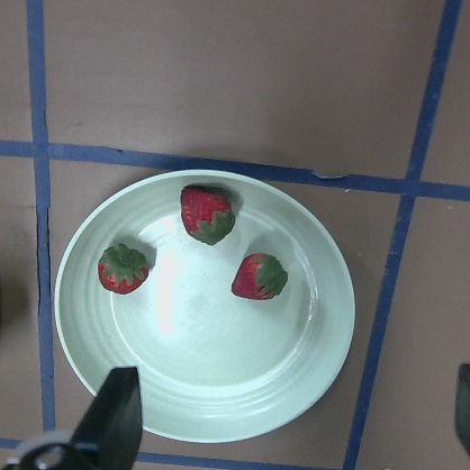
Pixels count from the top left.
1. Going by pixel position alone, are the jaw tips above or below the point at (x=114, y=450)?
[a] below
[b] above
b
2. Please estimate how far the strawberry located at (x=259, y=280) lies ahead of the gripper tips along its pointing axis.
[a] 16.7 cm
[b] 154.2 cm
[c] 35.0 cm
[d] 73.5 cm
a
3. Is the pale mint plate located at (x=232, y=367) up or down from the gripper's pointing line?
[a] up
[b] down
b
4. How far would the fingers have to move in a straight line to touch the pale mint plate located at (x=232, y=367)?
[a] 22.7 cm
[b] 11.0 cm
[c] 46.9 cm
a
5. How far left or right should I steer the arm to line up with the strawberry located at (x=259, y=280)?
left by 1.6 cm
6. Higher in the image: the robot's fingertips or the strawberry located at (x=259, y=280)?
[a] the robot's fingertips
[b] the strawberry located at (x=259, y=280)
b
